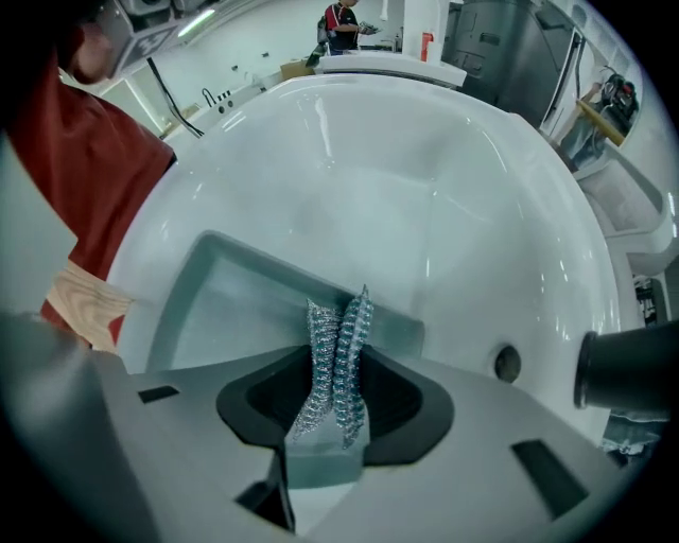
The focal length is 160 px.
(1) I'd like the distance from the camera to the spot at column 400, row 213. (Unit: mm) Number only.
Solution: 181
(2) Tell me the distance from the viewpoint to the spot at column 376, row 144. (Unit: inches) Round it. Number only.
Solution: 7
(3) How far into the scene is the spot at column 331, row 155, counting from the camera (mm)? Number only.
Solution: 198
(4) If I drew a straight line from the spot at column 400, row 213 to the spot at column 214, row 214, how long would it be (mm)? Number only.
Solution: 195
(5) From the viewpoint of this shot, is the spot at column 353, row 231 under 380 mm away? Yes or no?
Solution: Yes
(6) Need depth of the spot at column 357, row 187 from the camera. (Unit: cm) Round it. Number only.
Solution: 19
